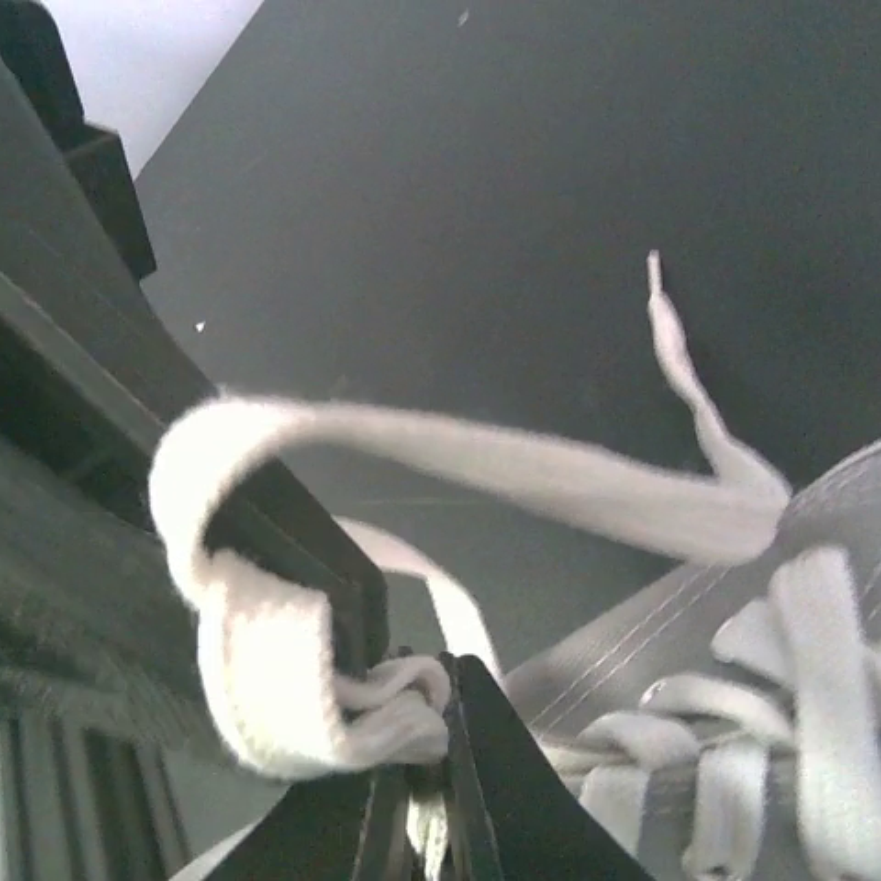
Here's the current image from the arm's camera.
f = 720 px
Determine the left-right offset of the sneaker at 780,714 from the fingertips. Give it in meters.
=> right: 0.050
